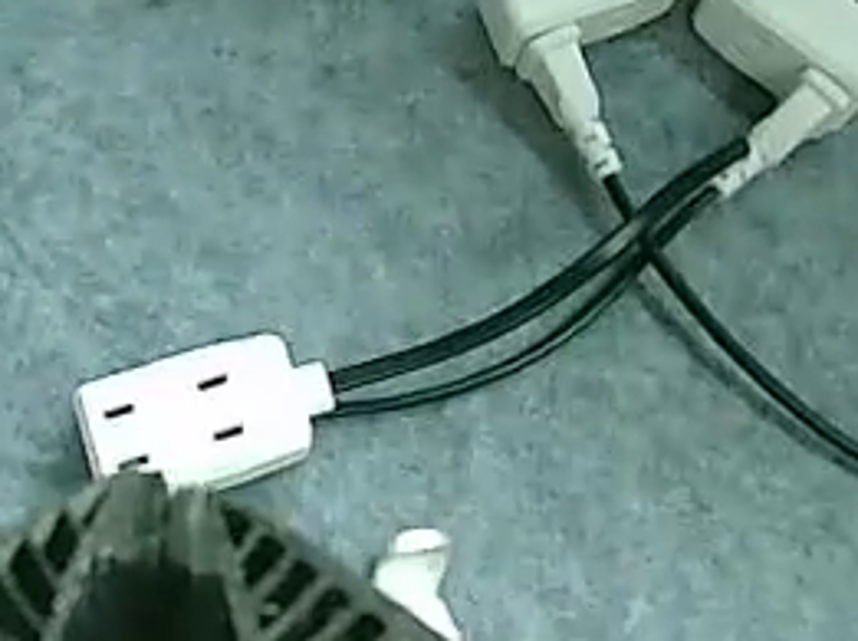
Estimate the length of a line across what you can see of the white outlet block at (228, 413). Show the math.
Real span ~ 5.6 cm
Opposite edges: (85, 452), (329, 386)
Span in the image = sqrt((329 - 85)**2 + (452 - 386)**2) = 253 px
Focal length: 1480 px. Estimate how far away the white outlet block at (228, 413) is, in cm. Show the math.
Depth = focal length * real span / span in the image = 1480 * 5.6 / 253 = 32.8 cm
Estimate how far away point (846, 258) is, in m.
0.389
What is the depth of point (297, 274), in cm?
36.9
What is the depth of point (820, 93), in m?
0.378
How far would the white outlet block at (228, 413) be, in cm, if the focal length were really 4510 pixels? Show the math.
Depth = focal length * real span / span in the image = 4510 * 5.6 / 253 = 99.8 cm
